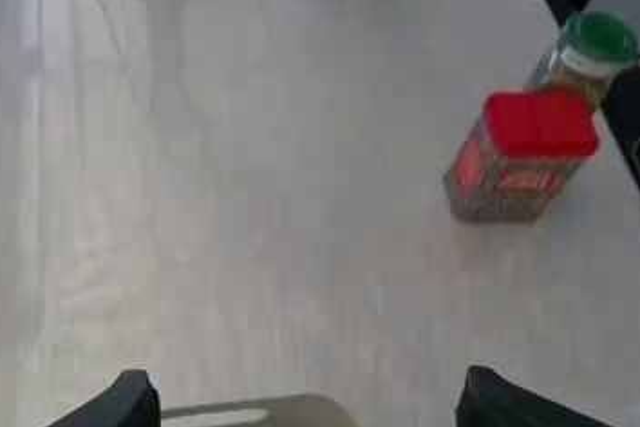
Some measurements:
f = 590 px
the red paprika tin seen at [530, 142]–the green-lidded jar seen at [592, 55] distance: 7 centimetres
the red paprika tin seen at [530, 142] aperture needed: 8 centimetres
